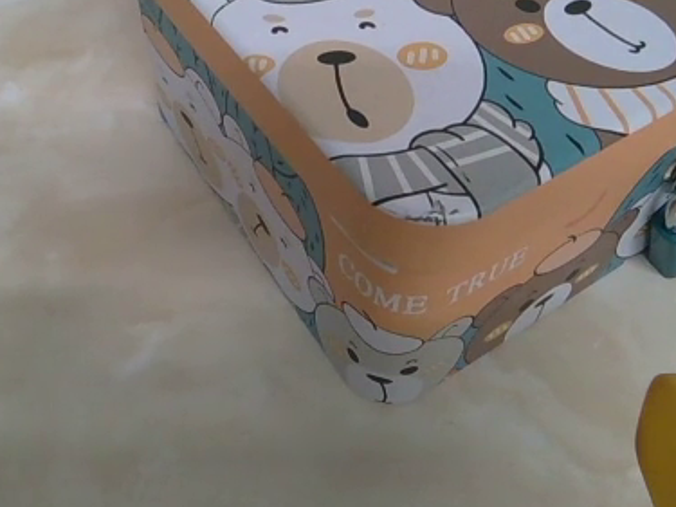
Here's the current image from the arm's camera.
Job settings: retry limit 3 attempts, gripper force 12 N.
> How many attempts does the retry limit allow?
3 attempts
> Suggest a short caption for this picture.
Cartoon bear box on a pale surface
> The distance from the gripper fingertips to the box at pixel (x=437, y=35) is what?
Approximately 0.076 m
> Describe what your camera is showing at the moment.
A box with rounded corners, decorated with cartoon bears on an orange and teal background, sits on a pale, marbled surface. Part of a teal object shows at the right edge, and something smooth and yellow pokes in at the lower right.
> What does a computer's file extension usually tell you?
It usually indicates the file's format, which helps the computer choose a program to open it.
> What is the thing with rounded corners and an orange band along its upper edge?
It's a box decorated with cartoon bears.
